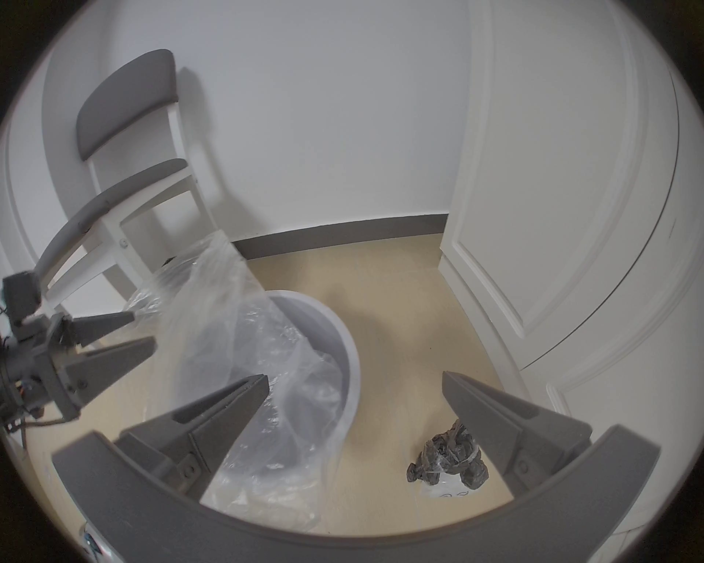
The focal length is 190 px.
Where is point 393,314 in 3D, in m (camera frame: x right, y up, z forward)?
(0.111, -0.087, 0.500)

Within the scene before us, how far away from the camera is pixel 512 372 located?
11.88 inches

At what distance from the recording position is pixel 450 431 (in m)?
0.210

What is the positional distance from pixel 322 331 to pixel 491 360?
0.423 m

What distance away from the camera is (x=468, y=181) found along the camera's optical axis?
0.351 meters

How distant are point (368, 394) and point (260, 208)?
62.8 centimetres

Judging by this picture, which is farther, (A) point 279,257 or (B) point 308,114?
(A) point 279,257

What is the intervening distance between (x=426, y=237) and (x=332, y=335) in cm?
66.2

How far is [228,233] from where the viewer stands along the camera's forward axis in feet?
2.011

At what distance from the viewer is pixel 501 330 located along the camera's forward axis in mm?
326

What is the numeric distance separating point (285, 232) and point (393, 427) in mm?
658

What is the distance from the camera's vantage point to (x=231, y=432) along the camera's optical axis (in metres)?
0.055

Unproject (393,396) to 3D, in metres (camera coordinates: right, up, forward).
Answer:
(0.086, -0.239, 0.357)

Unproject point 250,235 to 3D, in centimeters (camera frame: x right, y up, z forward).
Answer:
(-37.1, 17.3, 63.7)

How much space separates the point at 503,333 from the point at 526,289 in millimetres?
114

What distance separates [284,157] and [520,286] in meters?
0.657

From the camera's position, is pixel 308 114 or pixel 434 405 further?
pixel 308 114

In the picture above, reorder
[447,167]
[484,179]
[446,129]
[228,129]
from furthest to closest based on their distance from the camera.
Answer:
[447,167] > [446,129] > [228,129] > [484,179]

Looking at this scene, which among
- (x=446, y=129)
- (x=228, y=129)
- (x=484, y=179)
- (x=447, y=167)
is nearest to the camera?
(x=484, y=179)

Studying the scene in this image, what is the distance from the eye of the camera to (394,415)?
1.080 feet

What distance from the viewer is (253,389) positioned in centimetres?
7.6

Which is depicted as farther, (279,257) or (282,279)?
(279,257)

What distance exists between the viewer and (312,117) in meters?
0.411
